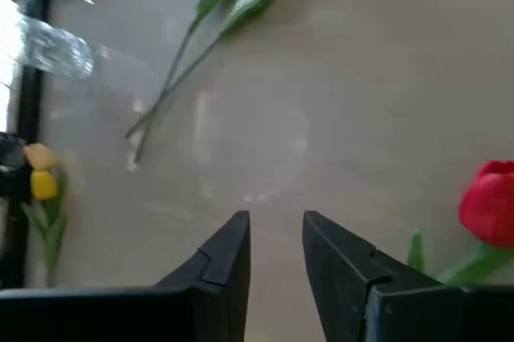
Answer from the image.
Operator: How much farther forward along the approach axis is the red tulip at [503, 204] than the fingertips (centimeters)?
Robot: approx. 4.9 cm
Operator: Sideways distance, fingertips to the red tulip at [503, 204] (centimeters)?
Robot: 12.2 cm to the right
